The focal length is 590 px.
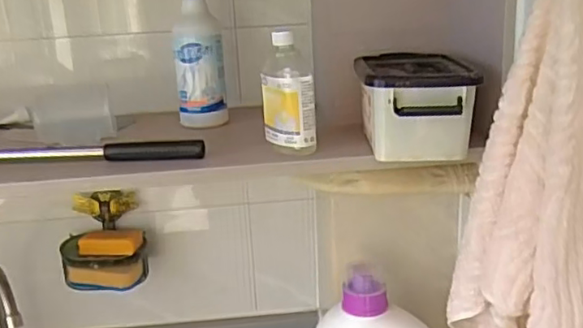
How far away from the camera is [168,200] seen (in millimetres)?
1020

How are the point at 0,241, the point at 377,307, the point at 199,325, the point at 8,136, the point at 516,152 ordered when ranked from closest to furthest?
the point at 516,152 < the point at 377,307 < the point at 8,136 < the point at 0,241 < the point at 199,325

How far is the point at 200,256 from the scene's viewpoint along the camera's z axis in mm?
1056

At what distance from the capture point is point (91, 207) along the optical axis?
0.96m

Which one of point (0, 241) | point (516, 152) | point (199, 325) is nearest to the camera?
point (516, 152)

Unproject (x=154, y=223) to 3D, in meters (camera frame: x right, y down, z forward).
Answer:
(-0.239, 0.104, 1.036)

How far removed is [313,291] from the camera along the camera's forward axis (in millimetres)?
1072

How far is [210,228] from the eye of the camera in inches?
40.71

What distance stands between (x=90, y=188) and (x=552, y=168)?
0.75 meters

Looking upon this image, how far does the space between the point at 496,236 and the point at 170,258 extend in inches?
25.67

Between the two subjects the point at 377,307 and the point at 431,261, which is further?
the point at 431,261

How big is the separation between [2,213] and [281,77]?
0.59 metres

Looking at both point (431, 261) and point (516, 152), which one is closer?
point (516, 152)

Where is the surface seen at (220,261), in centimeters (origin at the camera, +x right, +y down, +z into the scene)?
(-12.7, 17.3, 105.8)

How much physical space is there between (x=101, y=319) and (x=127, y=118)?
1.305ft

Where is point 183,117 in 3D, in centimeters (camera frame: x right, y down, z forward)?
(-15.0, -6.5, 82.6)

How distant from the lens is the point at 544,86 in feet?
1.70

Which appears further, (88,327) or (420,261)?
(88,327)

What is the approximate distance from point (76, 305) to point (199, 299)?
0.695 feet

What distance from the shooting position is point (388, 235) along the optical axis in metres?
0.88

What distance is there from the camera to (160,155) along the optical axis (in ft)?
2.25

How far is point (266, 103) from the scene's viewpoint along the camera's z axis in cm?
70.3

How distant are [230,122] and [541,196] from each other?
1.526 feet
